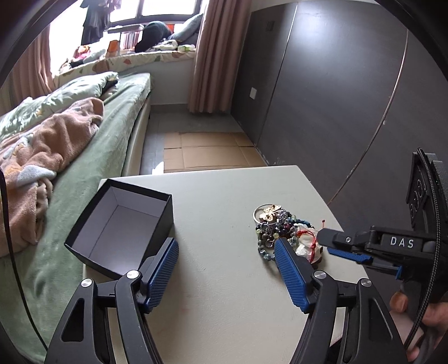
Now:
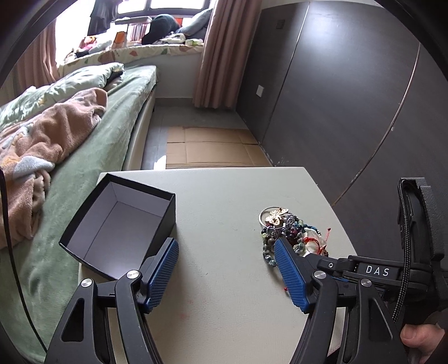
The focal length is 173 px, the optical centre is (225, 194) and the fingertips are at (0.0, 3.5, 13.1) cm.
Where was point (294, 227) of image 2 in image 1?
[287, 222]
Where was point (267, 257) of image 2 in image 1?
[262, 252]
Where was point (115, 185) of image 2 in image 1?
[115, 189]
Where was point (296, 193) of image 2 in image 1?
[289, 190]
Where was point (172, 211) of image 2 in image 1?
[169, 211]
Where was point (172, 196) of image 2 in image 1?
[169, 196]
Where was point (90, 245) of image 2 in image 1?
[93, 246]
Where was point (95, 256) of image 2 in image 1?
[98, 256]
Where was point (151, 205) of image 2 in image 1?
[149, 207]
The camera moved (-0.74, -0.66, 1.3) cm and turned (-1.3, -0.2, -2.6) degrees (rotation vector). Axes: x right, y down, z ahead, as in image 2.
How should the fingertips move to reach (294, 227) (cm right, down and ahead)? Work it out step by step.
In image 1: (287, 222)
Lens distortion: small
Corrected for the turn = (287, 222) rotated by (1.3, 0.2, 2.6) degrees = (286, 221)
Disparity in x = 286 - 294 = -8 px, too small to triangulate
Estimated depth ≈ 23.0 cm
Right of the camera ≈ 9.9 cm
Down from the camera ≈ 4.7 cm
From the fingertips = (right, down, depth) - fingertips = (9.9, 4.7, 23.0) - (0.0, 3.5, 13.1) = (9.9, 1.2, 9.9) cm
Is that point where the fingertips would close? no
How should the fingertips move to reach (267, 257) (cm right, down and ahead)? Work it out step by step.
In image 1: (262, 252)
Lens distortion: small
Corrected for the turn = (262, 252) rotated by (1.3, 0.2, 2.6) degrees = (260, 249)
Disparity in y = 249 - 257 = -8 px, too small to triangulate
Estimated depth ≈ 21.3 cm
Right of the camera ≈ 5.6 cm
Down from the camera ≈ 8.3 cm
From the fingertips = (right, down, depth) - fingertips = (5.6, 8.3, 21.3) - (0.0, 3.5, 13.1) = (5.6, 4.8, 8.2) cm
Is that point where the fingertips would close? no
